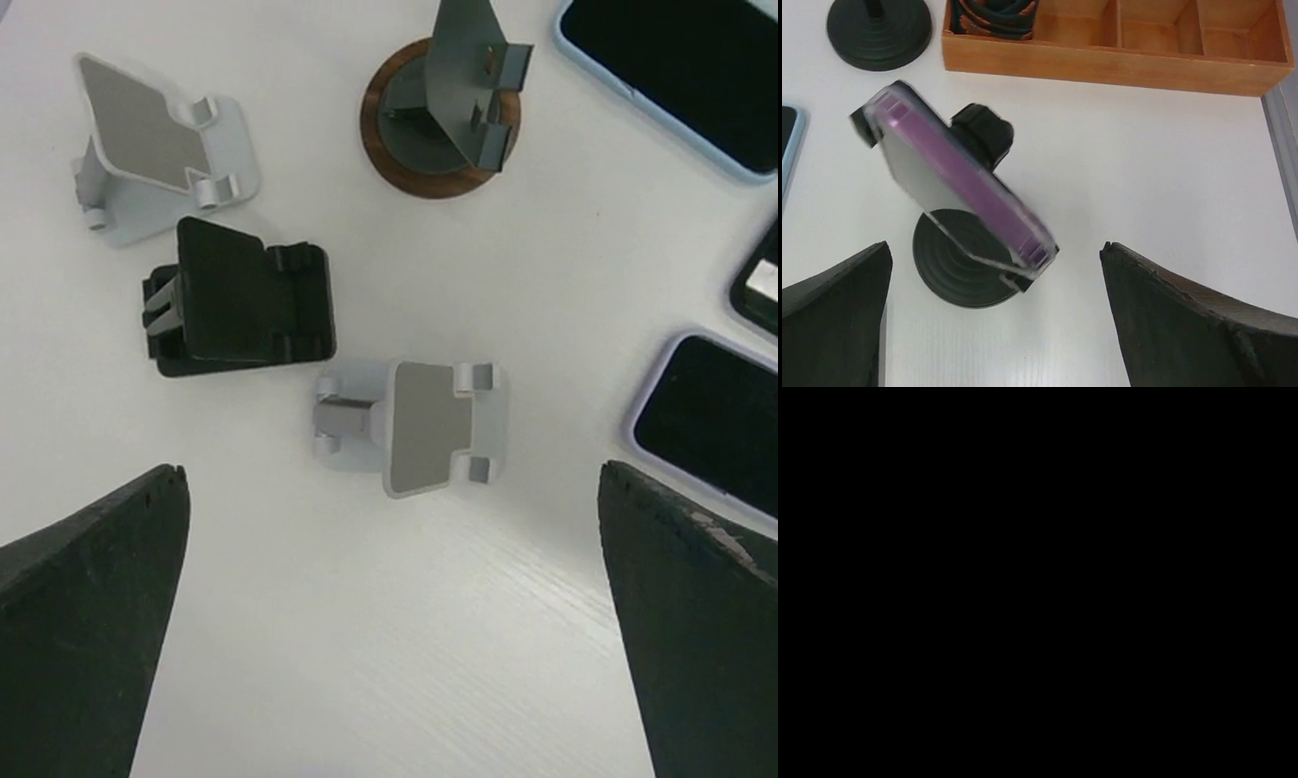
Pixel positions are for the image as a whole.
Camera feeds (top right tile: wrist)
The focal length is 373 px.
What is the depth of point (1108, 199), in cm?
36.1
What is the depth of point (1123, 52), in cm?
35.5
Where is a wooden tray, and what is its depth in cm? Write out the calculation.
Location: (1110, 69)
Endpoints: (943, 48), (1291, 48)
Size in pixels = 1291 - 943 = 348 px
Physical size ~ 34.6 cm
Distance from the camera = focal length * physical size / size in pixels = 373 * 34.6 / 348 = 37.1 cm
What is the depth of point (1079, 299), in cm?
33.1
